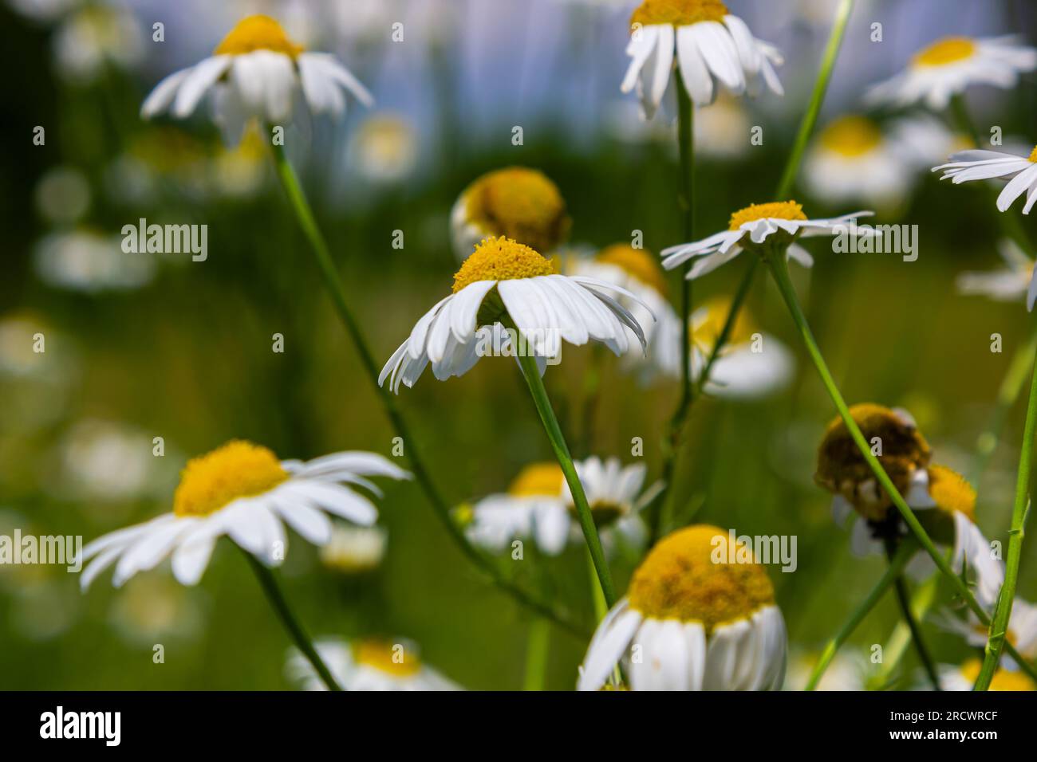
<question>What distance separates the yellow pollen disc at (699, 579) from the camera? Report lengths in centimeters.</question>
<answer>9.1</answer>
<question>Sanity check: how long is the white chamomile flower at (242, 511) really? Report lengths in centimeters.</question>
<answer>2.4</answer>
